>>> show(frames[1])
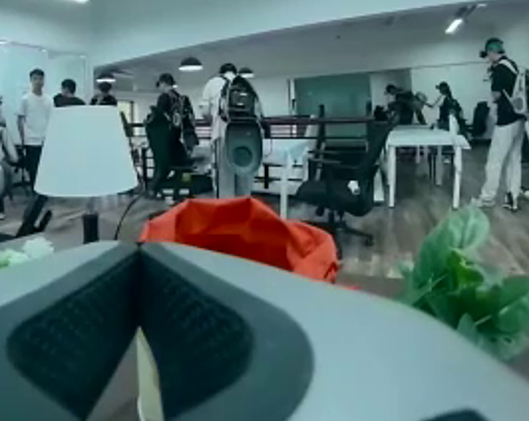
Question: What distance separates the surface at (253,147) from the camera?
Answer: 7 feet

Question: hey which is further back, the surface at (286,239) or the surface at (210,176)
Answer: the surface at (210,176)

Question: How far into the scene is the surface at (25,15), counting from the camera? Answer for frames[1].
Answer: 10 feet

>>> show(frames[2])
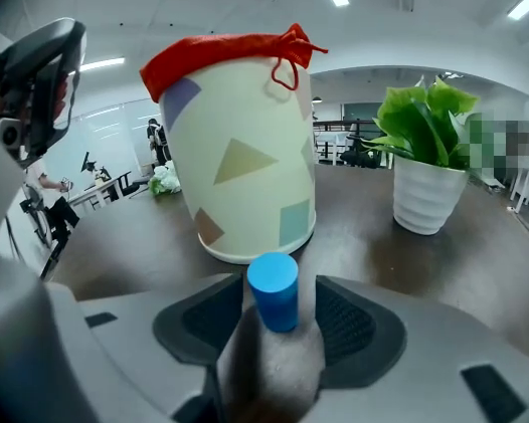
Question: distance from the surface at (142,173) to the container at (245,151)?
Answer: 15 feet

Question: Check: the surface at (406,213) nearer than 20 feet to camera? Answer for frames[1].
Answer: yes

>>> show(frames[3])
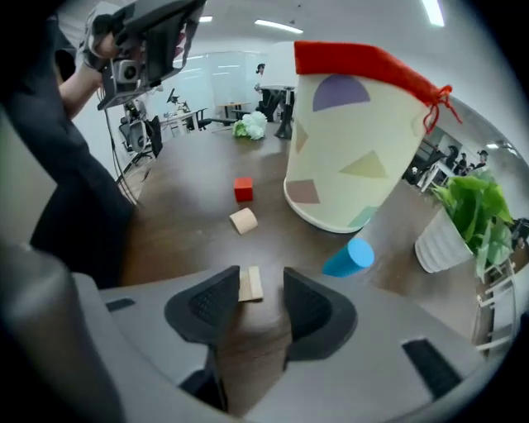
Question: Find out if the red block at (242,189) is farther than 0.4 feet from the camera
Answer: yes

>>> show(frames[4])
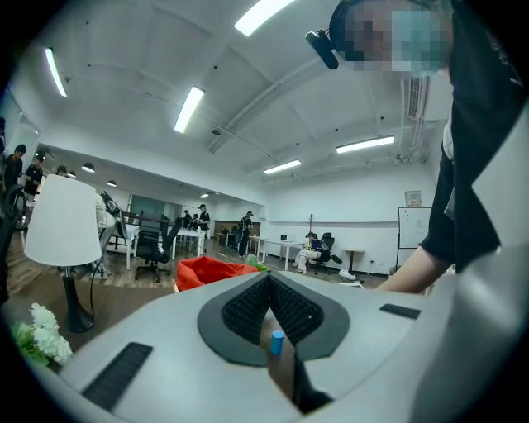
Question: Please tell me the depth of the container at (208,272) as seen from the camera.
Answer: 1 foot

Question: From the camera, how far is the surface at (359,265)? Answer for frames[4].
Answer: 9 feet

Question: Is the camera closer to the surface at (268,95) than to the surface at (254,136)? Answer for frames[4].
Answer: yes

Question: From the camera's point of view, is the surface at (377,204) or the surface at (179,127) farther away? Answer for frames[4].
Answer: the surface at (377,204)

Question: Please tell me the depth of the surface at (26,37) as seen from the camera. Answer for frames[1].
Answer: 10 feet

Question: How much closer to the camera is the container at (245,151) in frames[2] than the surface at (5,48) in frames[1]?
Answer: 9 feet

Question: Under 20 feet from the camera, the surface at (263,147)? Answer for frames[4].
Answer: yes

